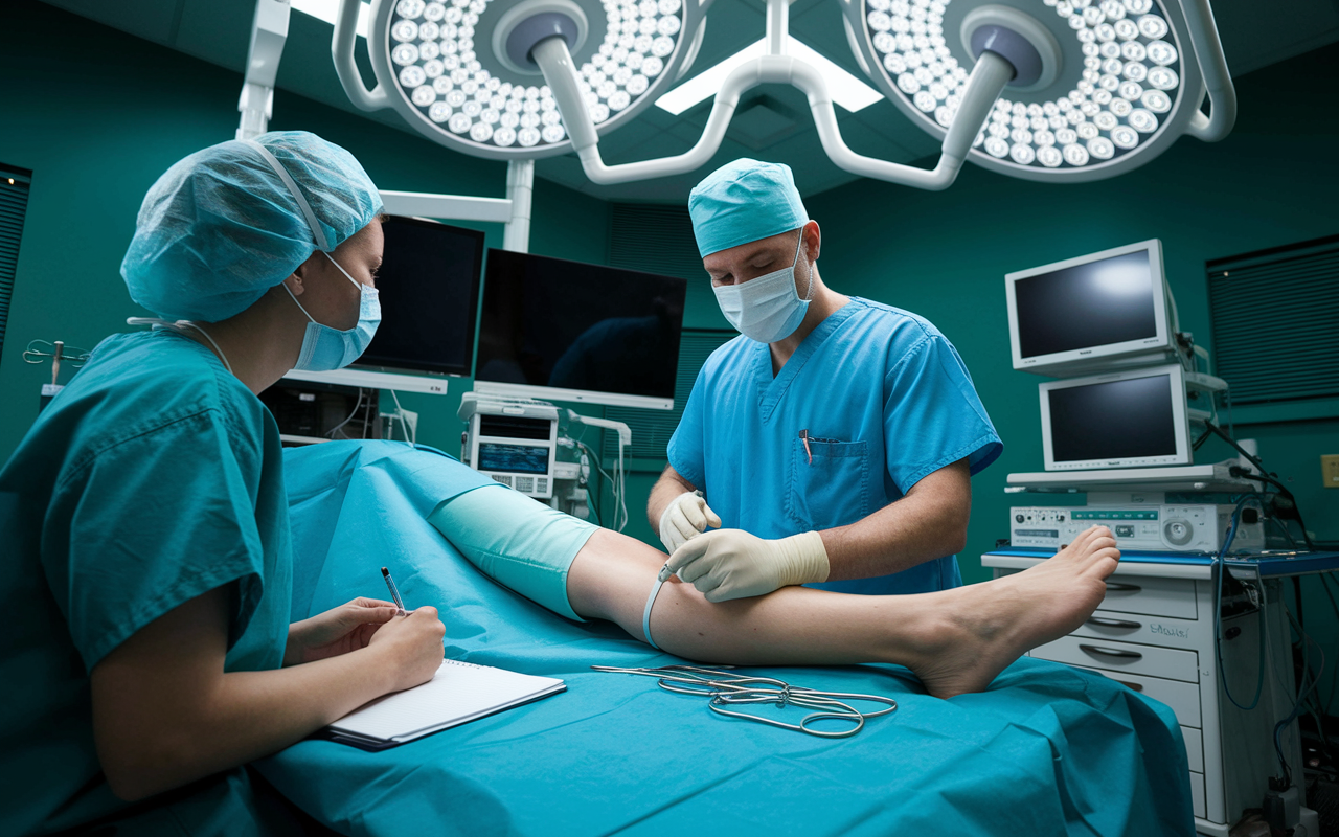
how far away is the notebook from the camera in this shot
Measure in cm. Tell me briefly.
The notebook is at a depth of 83.7 centimetres.

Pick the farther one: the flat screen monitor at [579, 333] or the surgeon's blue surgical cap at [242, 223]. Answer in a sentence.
Checking the flat screen monitor at [579, 333] against the surgeon's blue surgical cap at [242, 223], the farther from the camera turns out to be the flat screen monitor.

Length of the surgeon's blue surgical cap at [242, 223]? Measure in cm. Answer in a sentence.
Tip to tip, the surgeon's blue surgical cap at [242, 223] measures about 25.9 centimetres.

